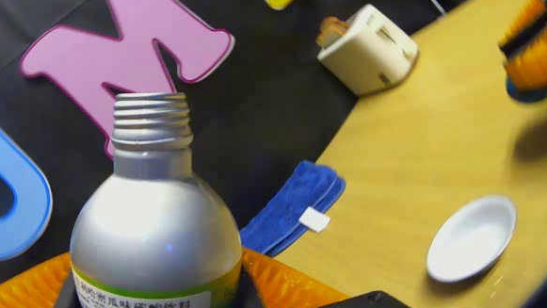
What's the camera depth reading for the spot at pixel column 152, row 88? About 0.488 m
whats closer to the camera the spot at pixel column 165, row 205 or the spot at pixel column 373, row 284 The spot at pixel column 165, row 205
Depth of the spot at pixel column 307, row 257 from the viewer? About 0.447 m
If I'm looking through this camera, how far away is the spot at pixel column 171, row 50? About 0.508 m
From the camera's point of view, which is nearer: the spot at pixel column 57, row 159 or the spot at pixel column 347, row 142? The spot at pixel column 57, row 159
